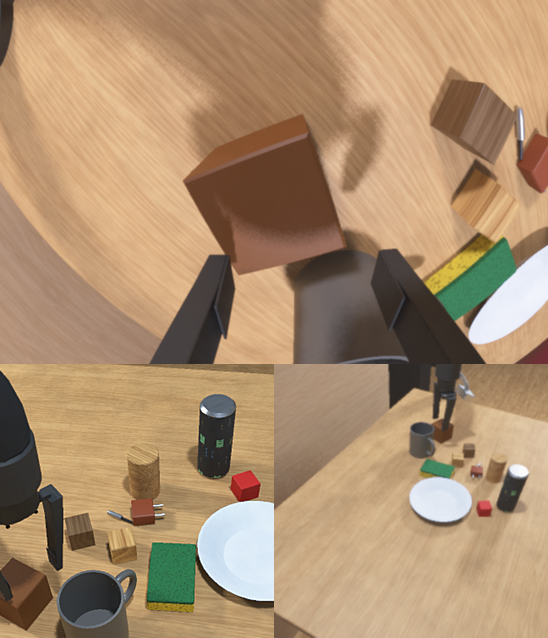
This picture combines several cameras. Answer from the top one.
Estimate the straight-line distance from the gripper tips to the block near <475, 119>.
It measures 119 millimeters.
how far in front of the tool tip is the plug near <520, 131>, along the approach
Close to 54 millimeters.
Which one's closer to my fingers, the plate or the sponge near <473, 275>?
Closer one's the sponge.
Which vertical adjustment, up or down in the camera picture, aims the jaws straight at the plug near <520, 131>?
Up, as the camera sees it.
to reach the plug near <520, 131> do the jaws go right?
yep
